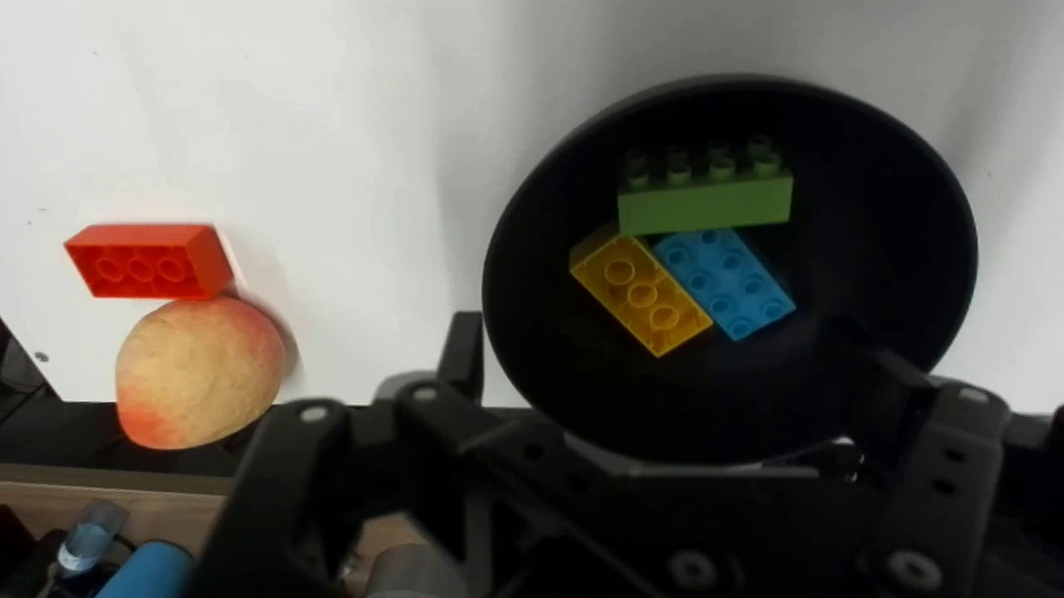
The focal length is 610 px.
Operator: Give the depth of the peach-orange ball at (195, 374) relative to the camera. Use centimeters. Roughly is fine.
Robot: 28 cm, roughly.
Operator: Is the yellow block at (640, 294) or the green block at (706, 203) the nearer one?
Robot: the green block
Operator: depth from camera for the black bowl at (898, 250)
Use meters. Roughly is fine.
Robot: That's 0.22 m.
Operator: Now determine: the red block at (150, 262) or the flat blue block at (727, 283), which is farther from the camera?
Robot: The farther one is the red block.
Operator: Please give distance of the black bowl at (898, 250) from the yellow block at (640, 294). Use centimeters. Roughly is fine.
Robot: Around 10 cm, point to point.
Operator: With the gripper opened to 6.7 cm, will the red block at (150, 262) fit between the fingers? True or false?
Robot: True.
